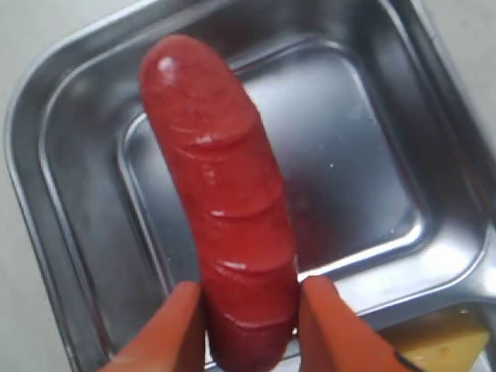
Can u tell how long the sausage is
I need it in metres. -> 0.085
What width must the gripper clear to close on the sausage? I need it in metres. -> 0.025
